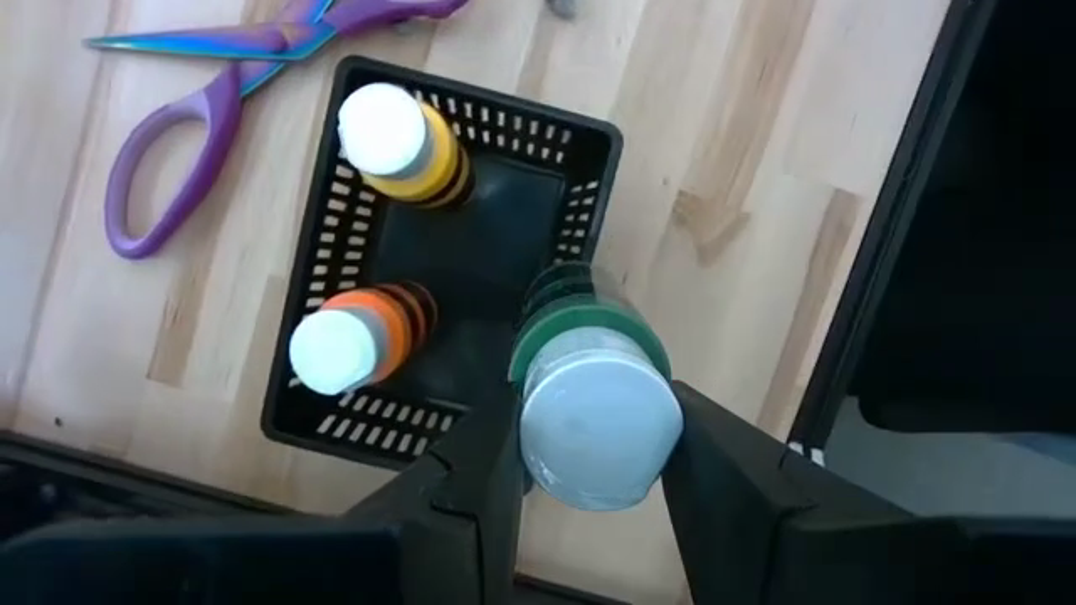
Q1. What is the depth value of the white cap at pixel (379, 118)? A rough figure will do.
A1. 16 cm

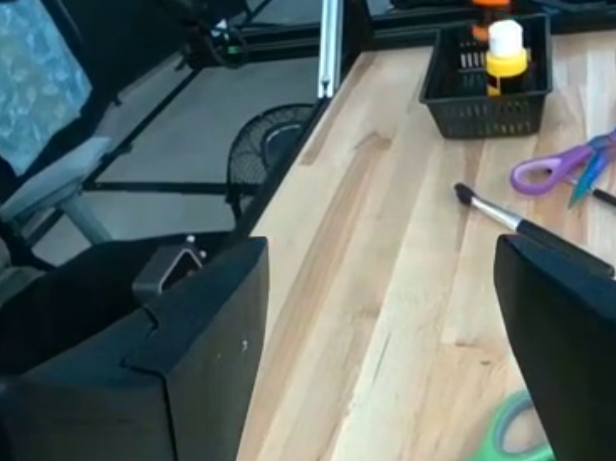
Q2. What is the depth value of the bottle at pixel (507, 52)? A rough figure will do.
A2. 45 cm

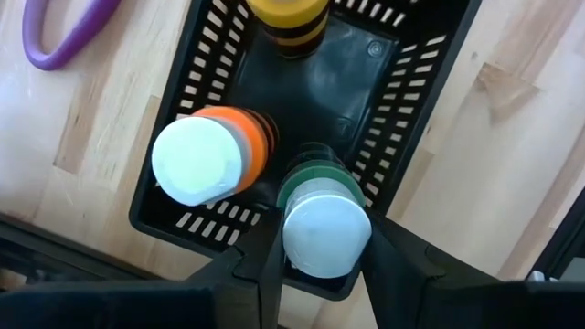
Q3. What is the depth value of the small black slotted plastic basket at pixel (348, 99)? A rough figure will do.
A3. 18 cm

